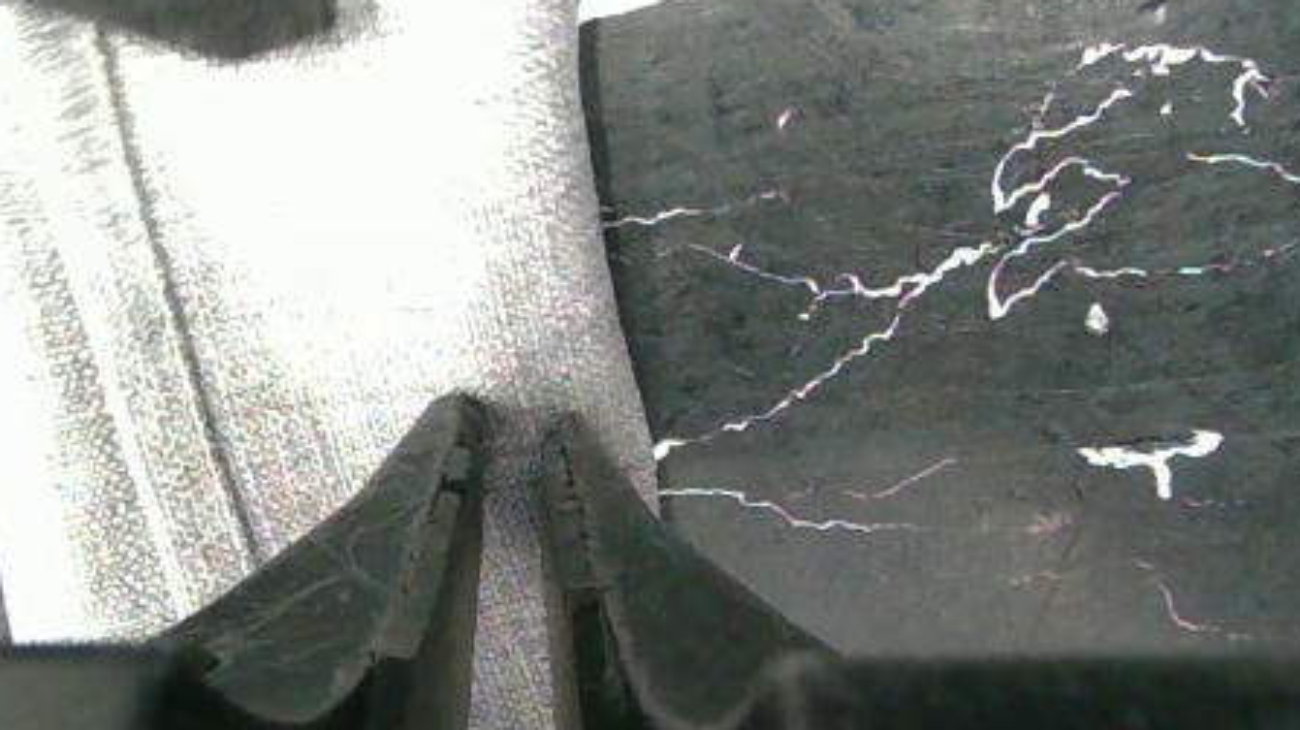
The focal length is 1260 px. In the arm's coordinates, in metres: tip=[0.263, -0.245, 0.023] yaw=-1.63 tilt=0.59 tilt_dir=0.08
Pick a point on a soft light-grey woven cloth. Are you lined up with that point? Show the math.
Soft light-grey woven cloth: at (228, 254)
Going straight down, the gripper lands at: (512, 407)
Error right in the image ~ -0.035 m
Error up in the image ~ 0.018 m
Image right, in the arm's axes = (cos(yaw), sin(yaw)) = (cos(-1.63), sin(-1.63)) = (-0.059, -0.998)
Image up, in the arm's axes = (-sin(yaw), cos(yaw)) = (0.998, -0.059)
Move = error right * image right + error up * image up = -0.035 * (-0.059, -0.998) + 0.018 * (0.998, -0.059) = (0.020, 0.034) m
Target = tip + move = (0.263, -0.245) + (0.020, 0.034) = (0.283, -0.211) m
Distance to move = sqrt(0.020**2 + 0.034**2) = 0.039 m
Lined up (within 0.02 m)? 0.039 >= 0.02, so no
